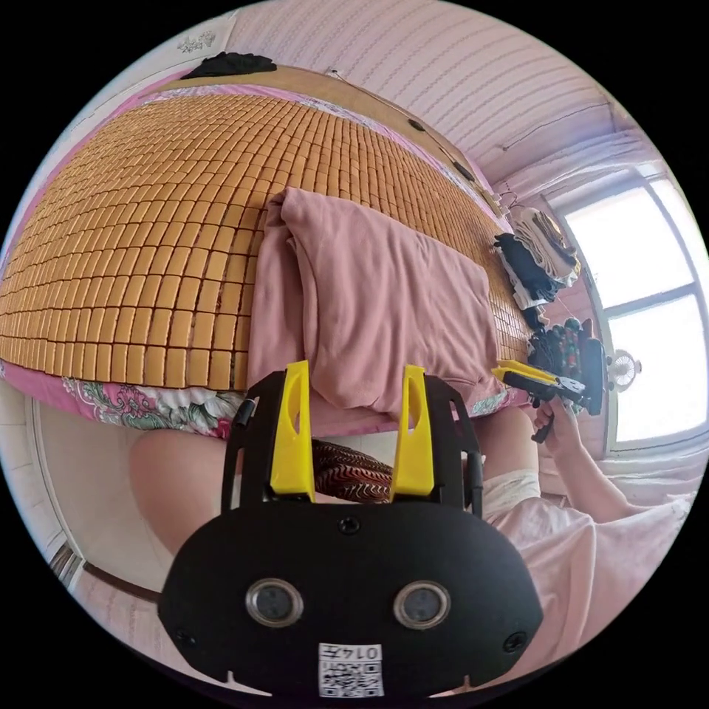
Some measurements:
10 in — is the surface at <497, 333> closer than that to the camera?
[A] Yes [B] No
[B]
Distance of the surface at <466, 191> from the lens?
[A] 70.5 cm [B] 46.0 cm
[A]
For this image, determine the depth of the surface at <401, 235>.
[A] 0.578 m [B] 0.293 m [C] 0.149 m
[B]
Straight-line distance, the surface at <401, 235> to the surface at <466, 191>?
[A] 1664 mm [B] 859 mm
[B]
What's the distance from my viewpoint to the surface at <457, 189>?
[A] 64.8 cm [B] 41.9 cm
[A]
